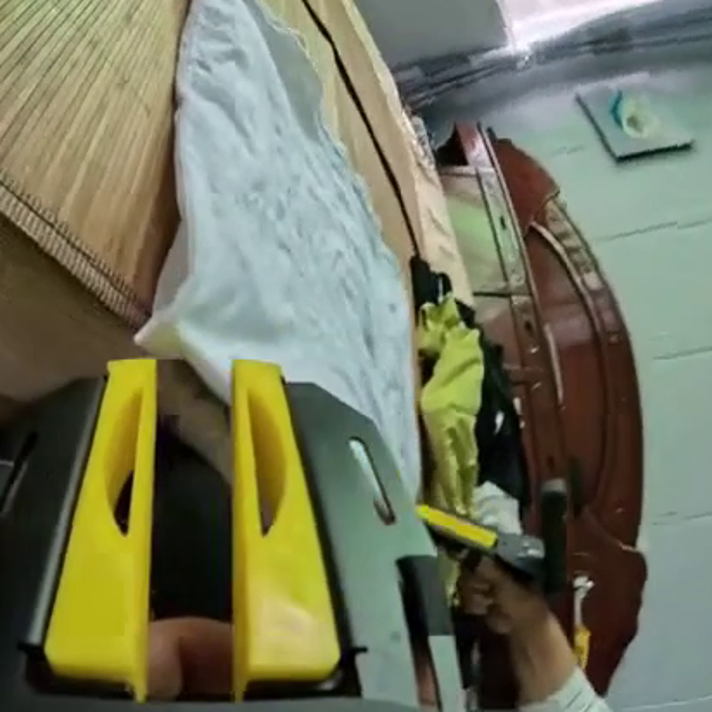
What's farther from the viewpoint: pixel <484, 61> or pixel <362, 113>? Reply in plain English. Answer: Comparing pixel <484, 61> with pixel <362, 113>, the object at greater depth is pixel <484, 61>.
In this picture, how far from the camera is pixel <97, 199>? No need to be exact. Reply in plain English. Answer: In camera coordinates, pixel <97, 199> has a depth of 0.22 m.
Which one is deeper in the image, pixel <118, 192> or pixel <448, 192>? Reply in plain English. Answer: In this photo, of pixel <448, 192> and pixel <118, 192>, the more distant one is pixel <448, 192>.
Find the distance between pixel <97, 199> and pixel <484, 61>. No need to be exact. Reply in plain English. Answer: A string stretched from pixel <97, 199> to pixel <484, 61> would measure 3.00 m.
